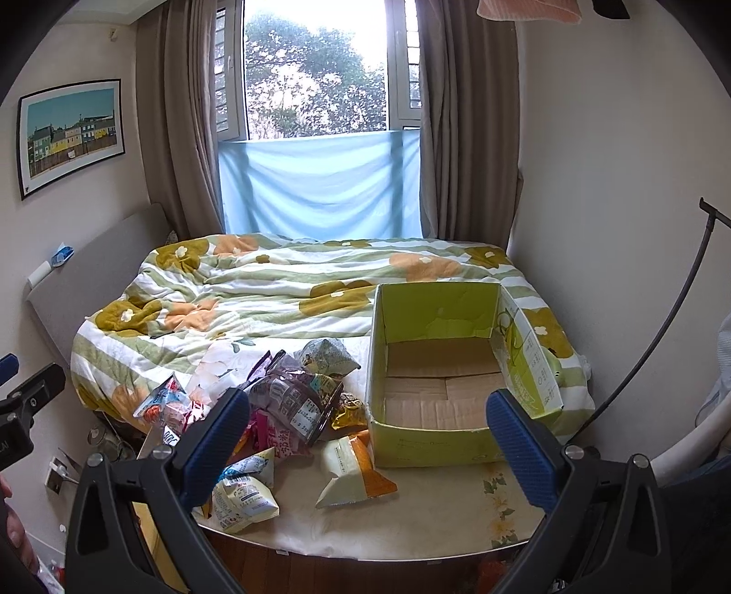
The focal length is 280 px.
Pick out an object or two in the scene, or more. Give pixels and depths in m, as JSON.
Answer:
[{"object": "open green cardboard box", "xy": [434, 438], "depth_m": 0.285}, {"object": "small table", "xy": [434, 516], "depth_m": 0.290}]

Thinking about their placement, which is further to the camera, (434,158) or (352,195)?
(352,195)

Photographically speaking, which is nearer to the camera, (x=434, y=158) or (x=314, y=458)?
(x=314, y=458)

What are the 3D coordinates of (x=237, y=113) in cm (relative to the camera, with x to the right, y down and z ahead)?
(-78.0, -119.0, 123.4)

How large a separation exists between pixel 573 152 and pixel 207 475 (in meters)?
1.306

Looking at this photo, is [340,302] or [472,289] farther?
[340,302]

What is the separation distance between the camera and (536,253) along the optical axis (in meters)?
1.197

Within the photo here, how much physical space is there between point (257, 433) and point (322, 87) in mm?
1683

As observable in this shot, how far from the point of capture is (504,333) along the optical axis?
487 millimetres

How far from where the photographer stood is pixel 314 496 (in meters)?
0.325

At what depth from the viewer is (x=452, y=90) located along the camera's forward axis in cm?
101.7

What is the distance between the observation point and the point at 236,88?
3.701 ft

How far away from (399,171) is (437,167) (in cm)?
27.4

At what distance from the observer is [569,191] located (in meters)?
0.843

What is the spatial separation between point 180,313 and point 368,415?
1051mm

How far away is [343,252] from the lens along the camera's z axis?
1296 millimetres

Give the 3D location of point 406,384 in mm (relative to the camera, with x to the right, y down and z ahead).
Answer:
(69, 128, 486)

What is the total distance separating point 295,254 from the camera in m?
1.301
